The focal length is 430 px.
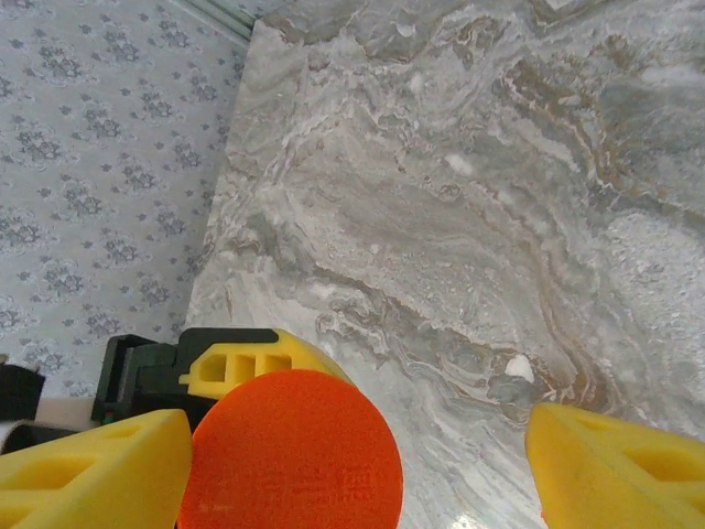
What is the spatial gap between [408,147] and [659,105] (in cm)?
20.6

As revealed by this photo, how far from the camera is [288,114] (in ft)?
1.897

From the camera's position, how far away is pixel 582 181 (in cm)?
30.7

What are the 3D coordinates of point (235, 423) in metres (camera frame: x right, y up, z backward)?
(-0.028, -0.037, -0.100)

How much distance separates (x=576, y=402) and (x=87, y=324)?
65.0cm

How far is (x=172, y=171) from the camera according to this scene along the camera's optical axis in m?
0.696

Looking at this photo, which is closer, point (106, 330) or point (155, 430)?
point (155, 430)

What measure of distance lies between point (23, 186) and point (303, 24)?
17.07 inches

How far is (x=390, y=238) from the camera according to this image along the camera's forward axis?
16.51 inches

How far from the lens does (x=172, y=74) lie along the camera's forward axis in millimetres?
675

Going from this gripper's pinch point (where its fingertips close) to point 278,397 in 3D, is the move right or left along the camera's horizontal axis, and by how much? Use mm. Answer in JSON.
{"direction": "left", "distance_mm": 19}

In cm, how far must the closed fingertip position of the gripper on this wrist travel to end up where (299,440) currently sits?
1.6

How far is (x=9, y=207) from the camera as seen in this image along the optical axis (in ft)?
1.822

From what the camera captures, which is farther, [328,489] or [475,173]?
[475,173]

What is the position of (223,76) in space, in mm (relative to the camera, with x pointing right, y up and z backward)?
(-224, 323, -733)

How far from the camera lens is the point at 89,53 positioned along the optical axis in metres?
0.595

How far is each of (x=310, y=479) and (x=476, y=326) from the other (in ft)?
0.884

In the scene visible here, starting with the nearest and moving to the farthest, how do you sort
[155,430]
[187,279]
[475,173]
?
1. [155,430]
2. [475,173]
3. [187,279]

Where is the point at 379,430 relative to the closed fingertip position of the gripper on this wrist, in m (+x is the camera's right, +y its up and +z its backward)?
(0.005, -0.004, -0.008)

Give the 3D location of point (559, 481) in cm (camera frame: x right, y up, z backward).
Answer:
(3.9, -4.1, -8.1)

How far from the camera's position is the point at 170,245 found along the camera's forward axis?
2.325 feet

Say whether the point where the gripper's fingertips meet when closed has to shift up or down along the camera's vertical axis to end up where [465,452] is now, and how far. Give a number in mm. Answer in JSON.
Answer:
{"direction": "down", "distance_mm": 109}

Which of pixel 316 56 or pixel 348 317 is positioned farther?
pixel 316 56

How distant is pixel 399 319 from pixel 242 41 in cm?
60.7

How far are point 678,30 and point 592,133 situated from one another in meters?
0.078

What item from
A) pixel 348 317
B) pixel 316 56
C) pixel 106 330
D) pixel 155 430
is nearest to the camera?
pixel 155 430

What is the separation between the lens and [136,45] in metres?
0.634
